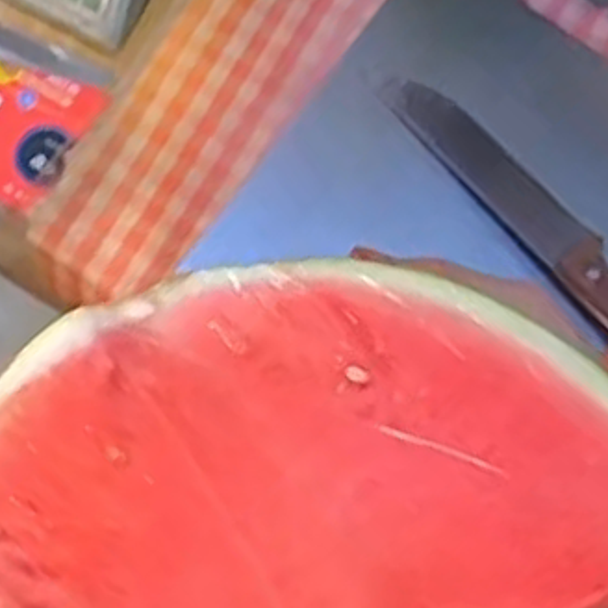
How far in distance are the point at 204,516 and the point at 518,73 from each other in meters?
0.471

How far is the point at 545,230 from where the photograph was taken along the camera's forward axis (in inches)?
26.51

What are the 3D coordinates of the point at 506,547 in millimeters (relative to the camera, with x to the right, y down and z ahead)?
(54, 66, 309)

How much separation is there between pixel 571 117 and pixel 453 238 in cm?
10.3

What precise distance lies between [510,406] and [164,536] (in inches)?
4.22

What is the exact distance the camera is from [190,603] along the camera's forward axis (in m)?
0.290

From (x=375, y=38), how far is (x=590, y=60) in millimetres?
136

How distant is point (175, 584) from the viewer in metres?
0.293

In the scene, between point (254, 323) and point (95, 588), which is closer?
point (95, 588)

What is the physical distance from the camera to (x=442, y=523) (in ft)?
1.017

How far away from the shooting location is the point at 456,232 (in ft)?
2.273

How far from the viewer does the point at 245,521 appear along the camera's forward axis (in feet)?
0.997

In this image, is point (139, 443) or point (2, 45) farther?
point (2, 45)

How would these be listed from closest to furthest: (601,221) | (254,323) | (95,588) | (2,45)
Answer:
(95,588), (254,323), (601,221), (2,45)

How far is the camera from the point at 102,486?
306 mm

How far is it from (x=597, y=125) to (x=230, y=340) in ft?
1.409

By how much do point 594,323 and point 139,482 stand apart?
1.353 ft

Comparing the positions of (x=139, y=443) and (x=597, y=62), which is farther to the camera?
(x=597, y=62)

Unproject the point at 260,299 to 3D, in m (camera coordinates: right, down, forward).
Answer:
(-0.014, -0.001, 0.345)

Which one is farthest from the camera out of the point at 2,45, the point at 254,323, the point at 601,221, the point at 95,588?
the point at 2,45

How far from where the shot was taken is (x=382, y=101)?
688 millimetres

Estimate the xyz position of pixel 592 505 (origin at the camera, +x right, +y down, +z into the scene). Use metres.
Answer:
(0.078, 0.055, 0.317)

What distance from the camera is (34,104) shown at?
2.834ft
